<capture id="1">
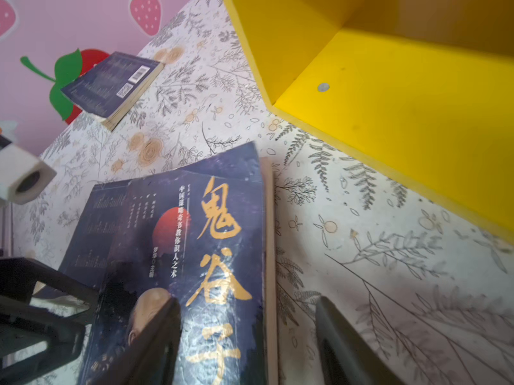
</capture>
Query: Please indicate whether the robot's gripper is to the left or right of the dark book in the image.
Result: right
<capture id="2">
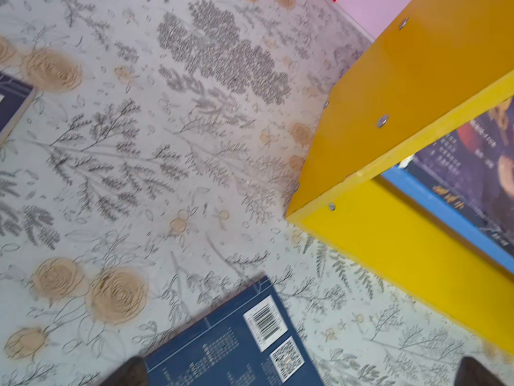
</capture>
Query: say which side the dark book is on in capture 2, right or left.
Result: right
